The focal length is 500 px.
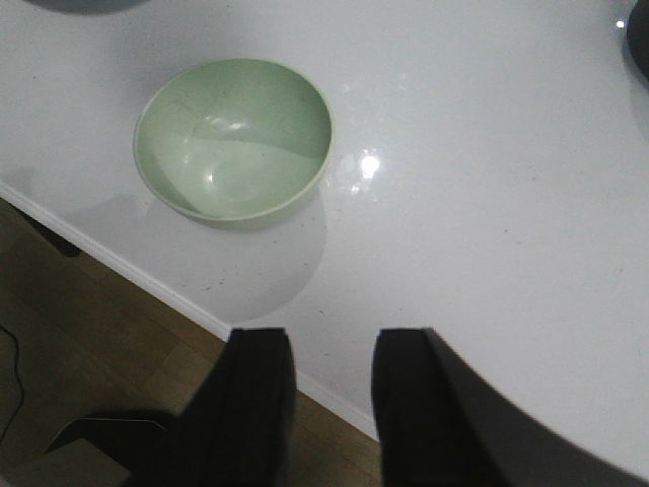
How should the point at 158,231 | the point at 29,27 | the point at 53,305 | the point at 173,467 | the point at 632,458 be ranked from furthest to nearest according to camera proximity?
1. the point at 53,305
2. the point at 29,27
3. the point at 158,231
4. the point at 632,458
5. the point at 173,467

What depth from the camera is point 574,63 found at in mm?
436

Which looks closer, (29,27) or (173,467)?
(173,467)

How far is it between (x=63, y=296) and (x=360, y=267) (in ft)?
3.170

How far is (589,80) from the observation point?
0.428m

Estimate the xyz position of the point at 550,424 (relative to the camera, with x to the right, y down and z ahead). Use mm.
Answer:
(141, 119, 310)

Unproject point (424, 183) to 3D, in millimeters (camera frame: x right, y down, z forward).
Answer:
(79, -37, 383)

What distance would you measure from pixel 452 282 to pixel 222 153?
0.197 meters

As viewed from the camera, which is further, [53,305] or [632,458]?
[53,305]

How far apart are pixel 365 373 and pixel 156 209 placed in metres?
0.192

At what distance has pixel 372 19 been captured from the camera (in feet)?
1.508

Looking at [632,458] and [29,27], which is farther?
[29,27]

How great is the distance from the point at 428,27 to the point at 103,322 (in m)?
0.924

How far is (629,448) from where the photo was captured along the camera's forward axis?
0.997ft

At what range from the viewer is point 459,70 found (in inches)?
17.05

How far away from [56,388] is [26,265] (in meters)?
0.296

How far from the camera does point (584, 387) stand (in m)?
0.320

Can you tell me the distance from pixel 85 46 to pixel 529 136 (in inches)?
15.24

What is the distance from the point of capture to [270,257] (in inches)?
14.04

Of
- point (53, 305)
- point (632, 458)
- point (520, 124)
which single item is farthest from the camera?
point (53, 305)

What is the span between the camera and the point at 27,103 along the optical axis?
1.368ft

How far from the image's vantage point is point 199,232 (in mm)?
364

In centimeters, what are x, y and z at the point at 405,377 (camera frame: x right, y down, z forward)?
(1.6, 2.7, 9.3)
